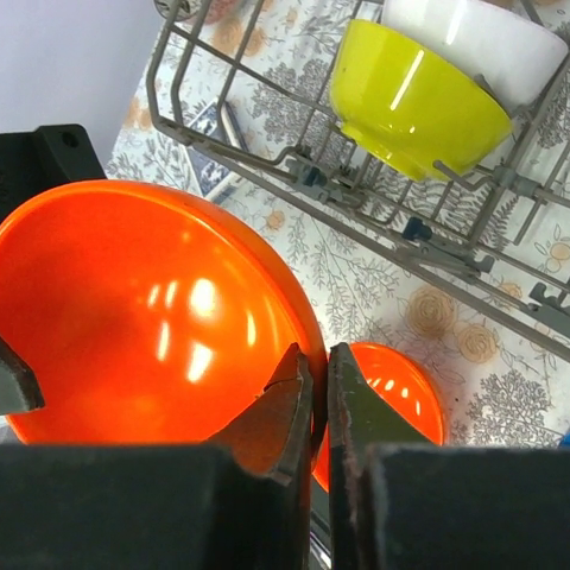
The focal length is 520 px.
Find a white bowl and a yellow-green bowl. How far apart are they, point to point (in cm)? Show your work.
White bowl: pixel (502, 48), depth ≈ 25.6 cm
Yellow-green bowl: pixel (422, 118), depth ≈ 26.0 cm
Gap in the image plane ≈ 5.3 cm
Depth gap = 26.0 − 25.6 = 0.4 cm
Total distance = √(gap in the image plane² + depth gap²) = √(5.3² + 0.4²) = 5.3 cm
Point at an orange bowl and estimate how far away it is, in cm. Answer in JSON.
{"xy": [139, 296], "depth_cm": 17.3}
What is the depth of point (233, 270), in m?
0.157
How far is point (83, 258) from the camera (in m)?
0.164
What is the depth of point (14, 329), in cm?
16.3
